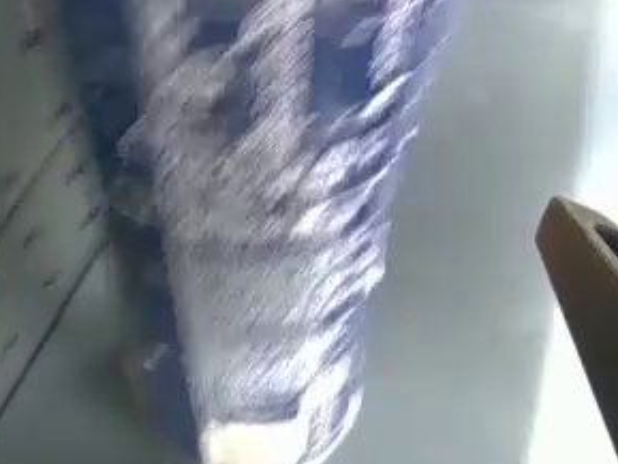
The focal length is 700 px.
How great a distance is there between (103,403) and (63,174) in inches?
2.78

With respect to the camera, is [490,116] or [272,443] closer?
[272,443]

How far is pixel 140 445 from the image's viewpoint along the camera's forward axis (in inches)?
7.85

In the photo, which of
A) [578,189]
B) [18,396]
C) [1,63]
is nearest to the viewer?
[1,63]

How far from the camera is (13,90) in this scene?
0.166 meters

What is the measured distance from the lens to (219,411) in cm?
15.4

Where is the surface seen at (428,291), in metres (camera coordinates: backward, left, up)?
(-0.241, -0.039, -0.020)

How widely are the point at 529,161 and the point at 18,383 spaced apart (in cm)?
20.3

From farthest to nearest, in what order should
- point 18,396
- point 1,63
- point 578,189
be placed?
point 578,189, point 18,396, point 1,63

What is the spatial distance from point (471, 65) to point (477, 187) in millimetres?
71

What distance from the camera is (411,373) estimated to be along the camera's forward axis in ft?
0.725

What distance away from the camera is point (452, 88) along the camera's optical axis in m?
0.305

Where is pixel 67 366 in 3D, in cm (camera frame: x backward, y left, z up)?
(-21.2, 7.7, -4.3)

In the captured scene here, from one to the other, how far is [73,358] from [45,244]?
39mm

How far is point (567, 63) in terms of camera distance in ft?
1.056

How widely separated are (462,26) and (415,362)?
0.176 m

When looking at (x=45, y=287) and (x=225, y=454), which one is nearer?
(x=225, y=454)

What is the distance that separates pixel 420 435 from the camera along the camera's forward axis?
209mm

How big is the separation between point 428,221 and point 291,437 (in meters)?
0.117

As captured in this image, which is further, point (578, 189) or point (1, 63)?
point (578, 189)

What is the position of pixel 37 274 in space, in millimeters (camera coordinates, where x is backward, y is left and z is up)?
(-201, 82, -13)

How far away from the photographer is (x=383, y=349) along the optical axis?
0.225 meters

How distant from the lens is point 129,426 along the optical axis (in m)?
0.202
